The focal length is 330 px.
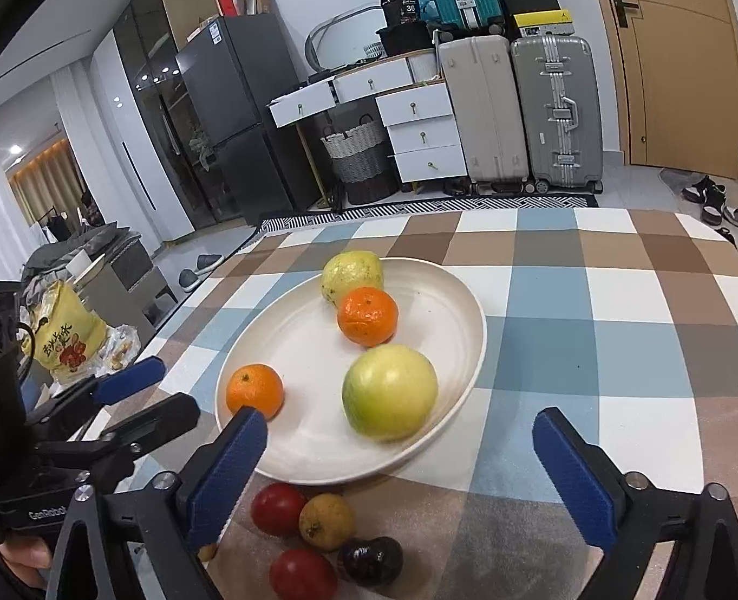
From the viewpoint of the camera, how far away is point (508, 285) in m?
0.27

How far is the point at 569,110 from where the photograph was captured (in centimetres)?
110.4

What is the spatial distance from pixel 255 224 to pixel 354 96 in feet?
4.36

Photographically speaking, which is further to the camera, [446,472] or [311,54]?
[311,54]

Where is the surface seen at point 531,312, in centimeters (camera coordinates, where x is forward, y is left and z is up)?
(23.7, -12.7, -0.9)

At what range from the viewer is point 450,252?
13.46 inches

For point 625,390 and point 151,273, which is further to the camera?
point 151,273

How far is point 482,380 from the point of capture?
0.676 ft

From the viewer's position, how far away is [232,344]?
34.8 cm

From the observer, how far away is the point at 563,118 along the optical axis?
3.770 feet

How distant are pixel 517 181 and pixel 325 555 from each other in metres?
1.75

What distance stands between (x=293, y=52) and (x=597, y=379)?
2.52 m

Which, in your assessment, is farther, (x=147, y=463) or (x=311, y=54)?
(x=311, y=54)

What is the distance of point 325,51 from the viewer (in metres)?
1.75

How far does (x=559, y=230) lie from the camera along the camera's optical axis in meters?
0.31

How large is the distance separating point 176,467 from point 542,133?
1695mm

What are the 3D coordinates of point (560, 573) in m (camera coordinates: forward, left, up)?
(0.096, -0.087, -0.129)
